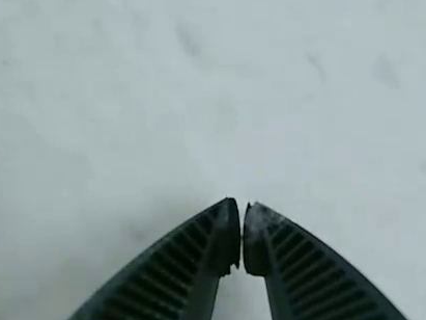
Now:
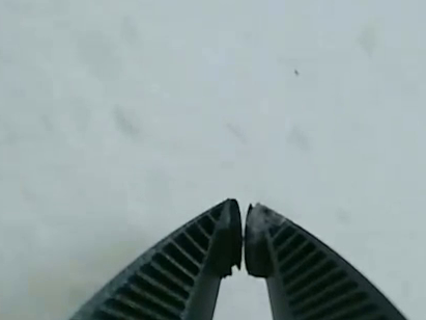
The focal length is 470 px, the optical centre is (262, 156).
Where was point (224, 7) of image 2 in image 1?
out of view
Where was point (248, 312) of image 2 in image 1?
hidden
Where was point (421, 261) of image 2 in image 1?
out of view
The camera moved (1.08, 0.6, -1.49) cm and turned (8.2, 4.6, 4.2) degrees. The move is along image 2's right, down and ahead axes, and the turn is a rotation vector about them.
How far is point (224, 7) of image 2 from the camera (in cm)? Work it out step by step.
In image 1: out of view, so can't triangulate
Estimated depth ≈ 21.5 cm
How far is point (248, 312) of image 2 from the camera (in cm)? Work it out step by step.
In image 1: hidden, so can't triangulate
Estimated depth ≈ 17.6 cm
